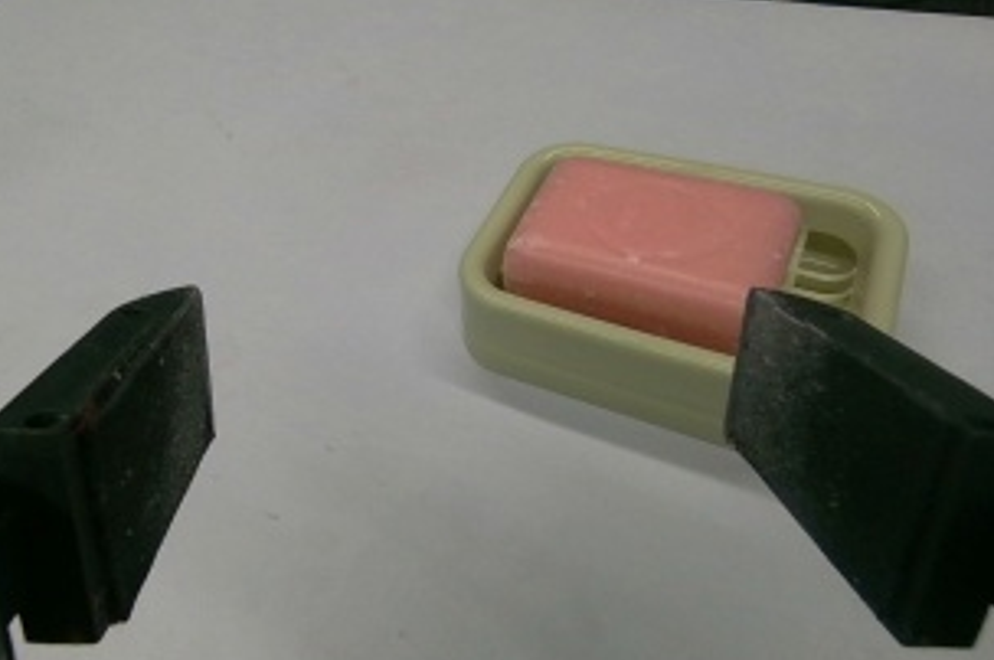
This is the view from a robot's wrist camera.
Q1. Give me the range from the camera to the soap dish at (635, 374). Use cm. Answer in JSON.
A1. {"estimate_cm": 20.4}

